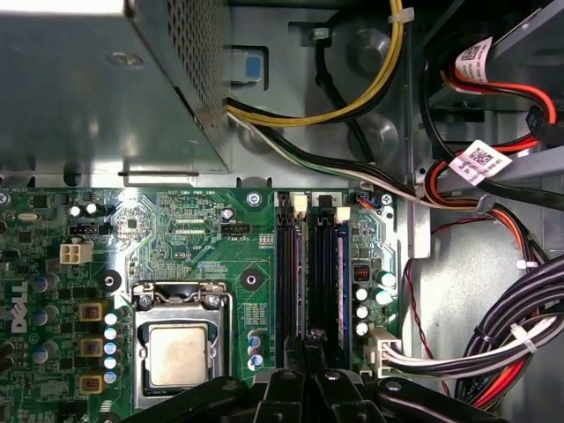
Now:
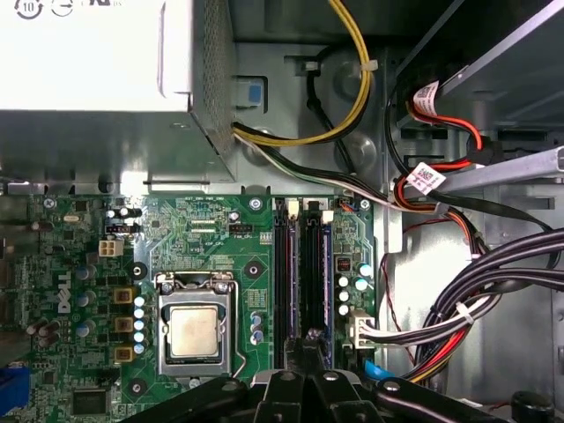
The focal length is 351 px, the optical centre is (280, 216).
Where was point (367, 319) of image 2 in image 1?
[392, 342]
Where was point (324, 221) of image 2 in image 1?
[339, 220]
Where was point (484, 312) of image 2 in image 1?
[550, 338]
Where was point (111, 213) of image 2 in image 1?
[75, 210]
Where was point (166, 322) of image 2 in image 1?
[145, 345]
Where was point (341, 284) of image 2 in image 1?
[359, 297]
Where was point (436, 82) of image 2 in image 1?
[488, 39]
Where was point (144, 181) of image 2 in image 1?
[120, 172]
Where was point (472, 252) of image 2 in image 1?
[527, 259]
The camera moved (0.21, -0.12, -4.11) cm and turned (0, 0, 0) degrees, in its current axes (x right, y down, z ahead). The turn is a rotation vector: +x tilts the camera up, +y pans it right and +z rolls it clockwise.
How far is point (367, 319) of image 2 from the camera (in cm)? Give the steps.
In image 1: (392, 342)
Lens distortion: small
Without the rotation = (392, 342) rotated by (0, 0, 0) degrees = (392, 342)
Disparity in x = 392 - 367 = 25 px
Pixels from centre = 392 - 280 = 112 px
Depth = (focal length * move right - pixels from centre * move ahead) / disparity = (351 * 0.21 - 112 * (-4.11)) / 25 = (73.71 - (-460.32)) / 25 = 534.03 / 25 = 21.4 cm
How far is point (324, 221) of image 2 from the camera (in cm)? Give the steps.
In image 1: (339, 220)
Lens distortion: small
Without the rotation = (339, 220) rotated by (0, 0, 0) degrees = (339, 220)
Disparity in x = 339 - 324 = 15 px
Pixels from centre = 339 - 280 = 59 px
Depth = (focal length * move right - pixels from centre * move ahead) / disparity = (351 * 0.21 - 59 * (-4.11)) / 15 = (73.71 - (-242.49)) / 15 = 316.2 / 15 = 21.1 cm
